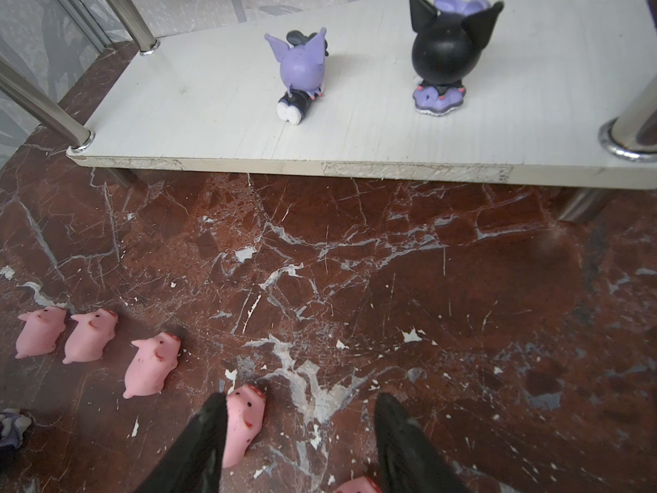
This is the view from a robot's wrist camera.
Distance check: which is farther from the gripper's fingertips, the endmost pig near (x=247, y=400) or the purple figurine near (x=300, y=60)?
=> purple figurine
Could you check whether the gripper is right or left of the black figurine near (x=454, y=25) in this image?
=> left
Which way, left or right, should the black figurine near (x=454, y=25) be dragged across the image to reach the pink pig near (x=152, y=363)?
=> left
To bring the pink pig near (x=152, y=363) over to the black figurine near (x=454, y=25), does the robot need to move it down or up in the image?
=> up
